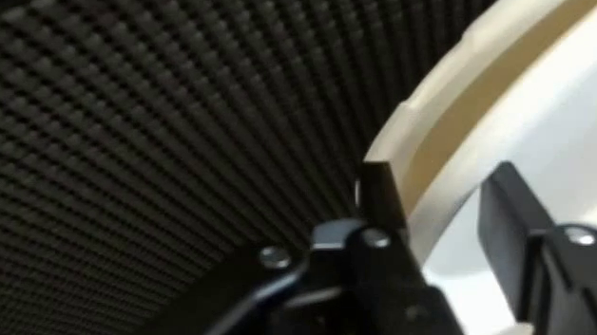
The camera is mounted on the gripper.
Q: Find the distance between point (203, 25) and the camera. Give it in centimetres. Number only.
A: 14.0
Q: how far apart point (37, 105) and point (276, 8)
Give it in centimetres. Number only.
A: 5.3
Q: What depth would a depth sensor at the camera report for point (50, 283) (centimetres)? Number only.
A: 22.5
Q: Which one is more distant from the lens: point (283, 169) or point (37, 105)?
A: point (283, 169)
